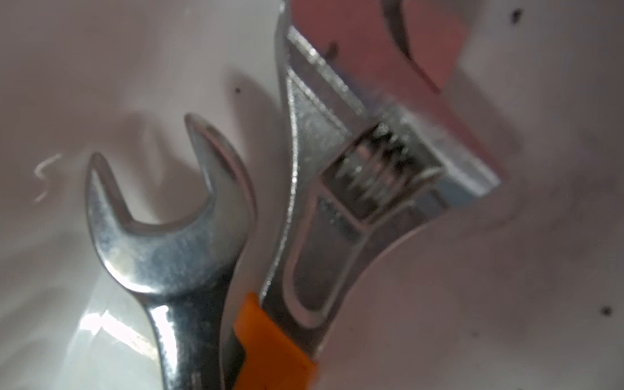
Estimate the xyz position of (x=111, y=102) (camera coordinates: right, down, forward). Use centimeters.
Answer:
(-4.6, -2.0, 8.2)

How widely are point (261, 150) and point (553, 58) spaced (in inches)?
2.54

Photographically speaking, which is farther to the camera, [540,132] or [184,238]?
[540,132]

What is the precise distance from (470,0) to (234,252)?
0.069m

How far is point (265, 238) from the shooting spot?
0.093 meters

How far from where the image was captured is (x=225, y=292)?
7.6 cm

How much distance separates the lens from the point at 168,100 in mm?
84

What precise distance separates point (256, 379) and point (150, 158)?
0.054m

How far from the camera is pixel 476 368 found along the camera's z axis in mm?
111

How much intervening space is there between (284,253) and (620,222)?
7.9 centimetres

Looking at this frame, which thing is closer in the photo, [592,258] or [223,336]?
[223,336]

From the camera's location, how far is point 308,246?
8.5 centimetres

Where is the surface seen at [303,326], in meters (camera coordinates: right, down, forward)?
(-0.002, 0.028, 0.085)

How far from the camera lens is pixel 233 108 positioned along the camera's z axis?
0.285ft

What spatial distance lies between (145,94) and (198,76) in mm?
13

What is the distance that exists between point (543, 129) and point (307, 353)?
0.232 ft

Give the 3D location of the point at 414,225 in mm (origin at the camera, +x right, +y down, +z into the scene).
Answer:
(21, 7, 88)

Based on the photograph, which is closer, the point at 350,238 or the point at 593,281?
the point at 350,238

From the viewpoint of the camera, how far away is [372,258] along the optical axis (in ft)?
0.292

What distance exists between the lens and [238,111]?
0.286 ft

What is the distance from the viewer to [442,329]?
0.108m
